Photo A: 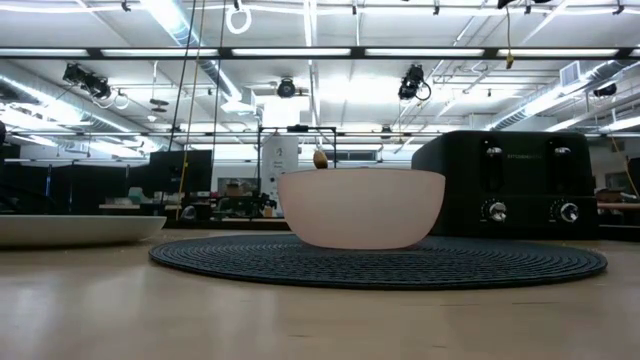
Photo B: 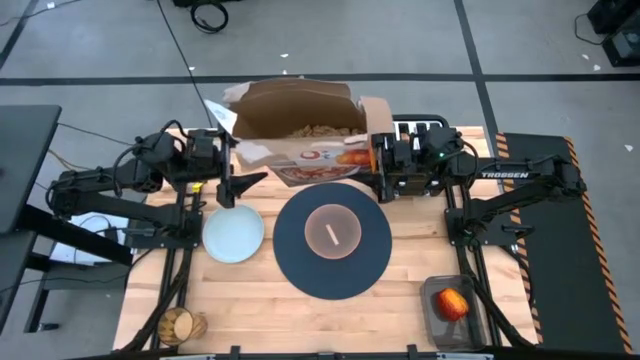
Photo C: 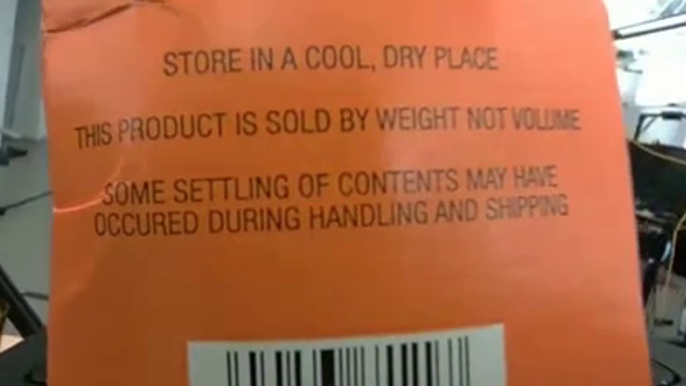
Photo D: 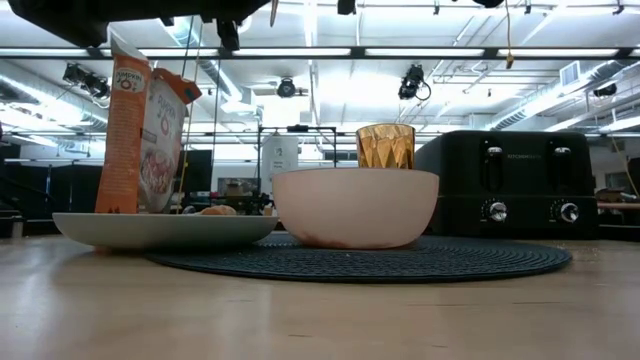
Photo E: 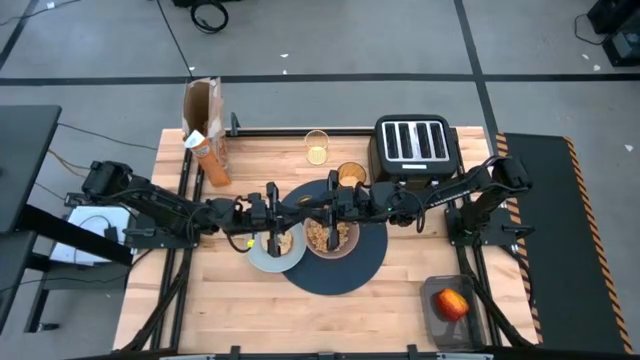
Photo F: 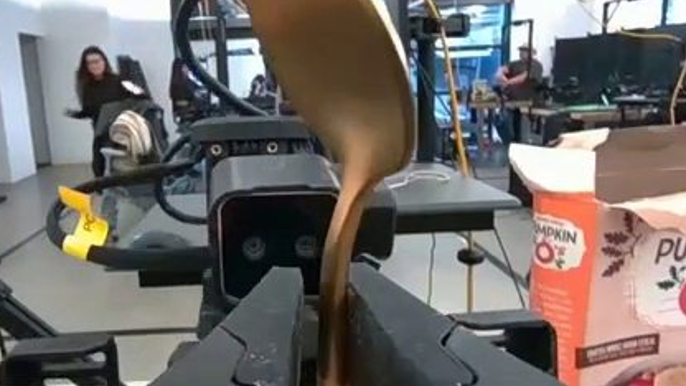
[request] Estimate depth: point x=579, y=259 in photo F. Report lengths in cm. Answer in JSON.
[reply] {"estimate_cm": 40.4}
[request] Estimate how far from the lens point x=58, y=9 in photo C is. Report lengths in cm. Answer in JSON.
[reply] {"estimate_cm": 5.5}
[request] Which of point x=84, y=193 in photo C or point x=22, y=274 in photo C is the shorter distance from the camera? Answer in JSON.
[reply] {"estimate": "point x=84, y=193 in photo C"}
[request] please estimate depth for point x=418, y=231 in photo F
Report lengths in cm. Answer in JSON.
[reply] {"estimate_cm": 100.2}
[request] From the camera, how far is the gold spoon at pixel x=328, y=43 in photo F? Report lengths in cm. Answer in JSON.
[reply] {"estimate_cm": 10.2}
